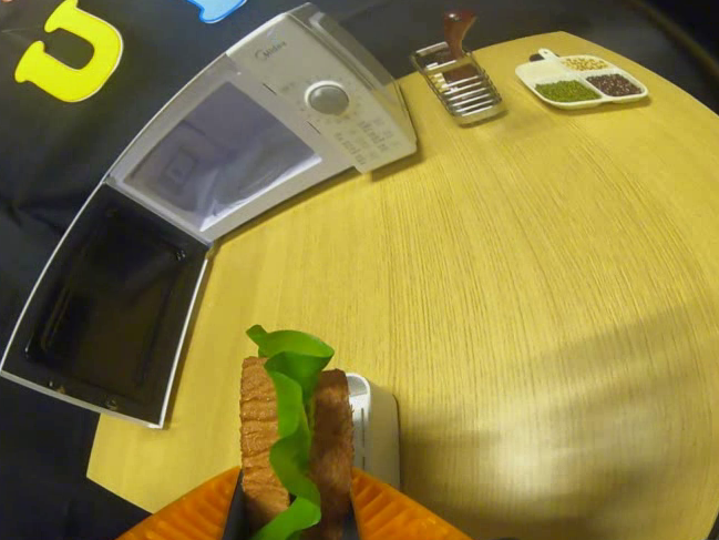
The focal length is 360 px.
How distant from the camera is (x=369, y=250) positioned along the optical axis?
0.361 m

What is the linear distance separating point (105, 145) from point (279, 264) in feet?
2.261

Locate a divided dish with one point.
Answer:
[583,82]

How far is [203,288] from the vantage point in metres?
0.503

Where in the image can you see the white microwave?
(285, 126)

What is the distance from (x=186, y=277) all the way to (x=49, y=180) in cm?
71.2

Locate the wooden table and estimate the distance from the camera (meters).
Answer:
(551,282), 0.237 meters

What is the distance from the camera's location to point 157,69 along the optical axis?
0.562 meters

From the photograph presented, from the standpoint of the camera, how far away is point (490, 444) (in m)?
0.191

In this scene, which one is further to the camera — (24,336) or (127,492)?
(127,492)

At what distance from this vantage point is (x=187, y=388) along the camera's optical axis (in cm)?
38.8

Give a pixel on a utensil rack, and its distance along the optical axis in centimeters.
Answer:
(459,82), 34.5 centimeters

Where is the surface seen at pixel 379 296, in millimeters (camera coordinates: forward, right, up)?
(317, 18, -27)

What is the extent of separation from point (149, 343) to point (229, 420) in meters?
0.176

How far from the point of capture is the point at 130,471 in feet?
1.148

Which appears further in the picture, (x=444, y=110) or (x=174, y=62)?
(x=174, y=62)

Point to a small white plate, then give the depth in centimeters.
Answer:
[378,435], 19.1 centimeters

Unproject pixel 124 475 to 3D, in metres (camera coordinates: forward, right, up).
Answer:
(0.353, -0.339, -0.339)

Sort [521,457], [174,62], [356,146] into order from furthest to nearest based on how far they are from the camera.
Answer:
[174,62], [356,146], [521,457]

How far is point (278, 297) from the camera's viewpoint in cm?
39.3

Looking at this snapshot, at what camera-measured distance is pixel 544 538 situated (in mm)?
130

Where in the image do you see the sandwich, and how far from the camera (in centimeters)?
[294, 430], 9.8 centimeters

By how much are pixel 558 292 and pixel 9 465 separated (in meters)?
1.453
